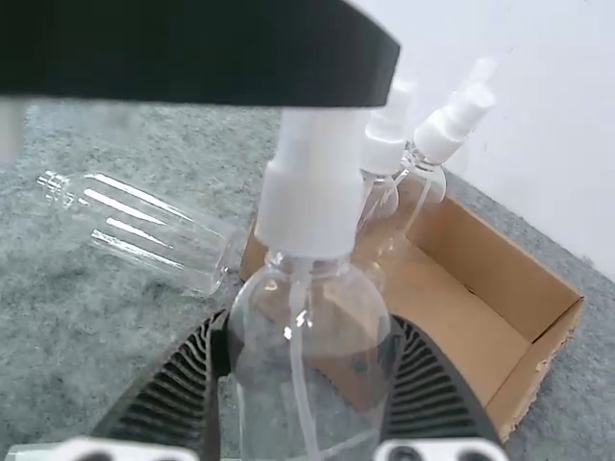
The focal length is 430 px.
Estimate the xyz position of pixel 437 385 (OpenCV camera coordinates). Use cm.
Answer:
(2.5, 3.2, 8.9)

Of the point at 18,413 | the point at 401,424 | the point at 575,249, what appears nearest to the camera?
the point at 401,424

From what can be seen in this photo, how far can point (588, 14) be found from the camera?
1.256ft

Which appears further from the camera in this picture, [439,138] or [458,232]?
[458,232]

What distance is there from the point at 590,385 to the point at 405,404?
0.999ft

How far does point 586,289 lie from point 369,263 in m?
0.232

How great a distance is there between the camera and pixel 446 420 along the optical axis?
0.081 m

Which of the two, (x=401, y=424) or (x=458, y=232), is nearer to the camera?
(x=401, y=424)

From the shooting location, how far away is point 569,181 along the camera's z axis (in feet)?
1.427

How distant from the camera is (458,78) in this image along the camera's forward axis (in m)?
0.467

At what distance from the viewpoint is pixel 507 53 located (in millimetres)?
432

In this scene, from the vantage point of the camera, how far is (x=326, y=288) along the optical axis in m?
0.097

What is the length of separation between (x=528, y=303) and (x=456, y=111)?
17.6 cm

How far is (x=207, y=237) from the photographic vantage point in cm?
30.2

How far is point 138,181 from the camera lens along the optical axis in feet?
1.052

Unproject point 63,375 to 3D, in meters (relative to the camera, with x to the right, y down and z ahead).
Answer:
(-0.120, 0.068, 0.206)

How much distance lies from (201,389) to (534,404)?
10.66 inches
